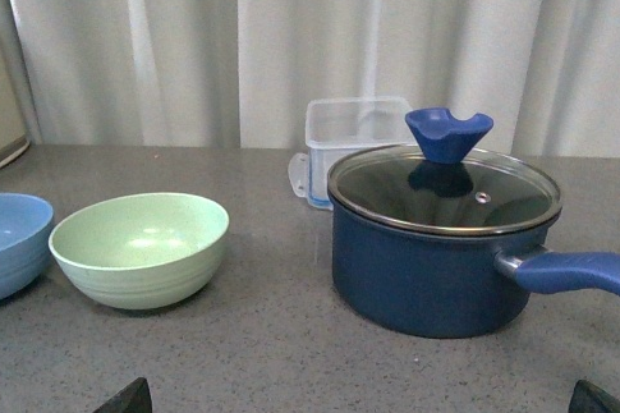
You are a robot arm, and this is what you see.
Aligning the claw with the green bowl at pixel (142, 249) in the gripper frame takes 6.0 inches left and 5.1 inches down.
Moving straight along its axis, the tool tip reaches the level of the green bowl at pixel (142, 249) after 12.5 inches.
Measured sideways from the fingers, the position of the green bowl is 6.0 inches left.
